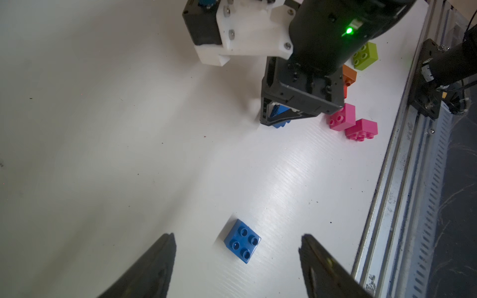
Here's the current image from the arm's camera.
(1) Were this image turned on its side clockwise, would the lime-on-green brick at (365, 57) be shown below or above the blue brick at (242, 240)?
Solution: below
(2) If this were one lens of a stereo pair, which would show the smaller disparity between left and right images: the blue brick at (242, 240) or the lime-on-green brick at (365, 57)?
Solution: the lime-on-green brick
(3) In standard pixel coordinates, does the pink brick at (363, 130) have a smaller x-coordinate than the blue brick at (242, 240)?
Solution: no
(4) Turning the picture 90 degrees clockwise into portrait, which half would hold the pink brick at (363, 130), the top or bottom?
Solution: bottom
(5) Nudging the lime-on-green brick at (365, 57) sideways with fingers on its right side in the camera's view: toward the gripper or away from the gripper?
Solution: toward the gripper
